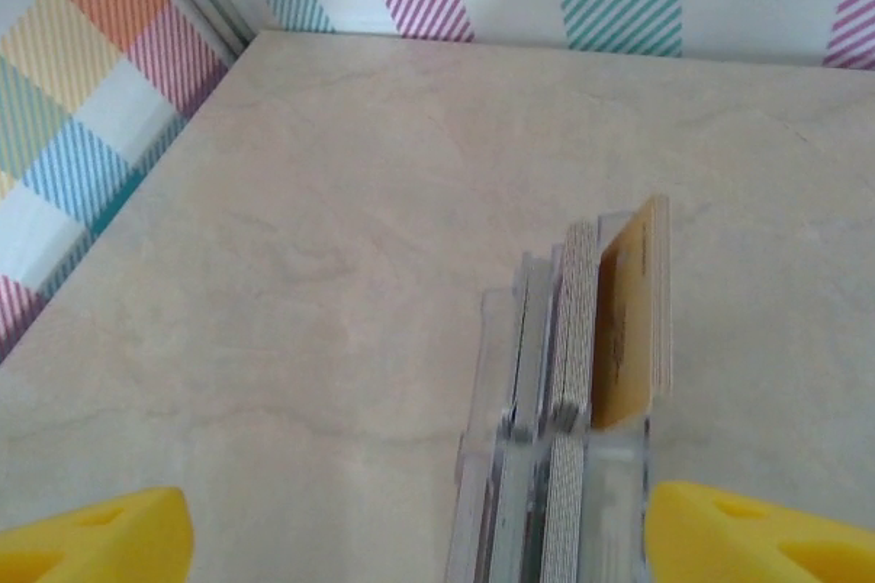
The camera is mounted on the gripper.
### Which side of the image, left or right, is farther from the gold card at column 629, row 331?
Left

### If this photo were rotated 360 degrees, which side would the gold card at column 629, row 331 be on, left or right?
Right

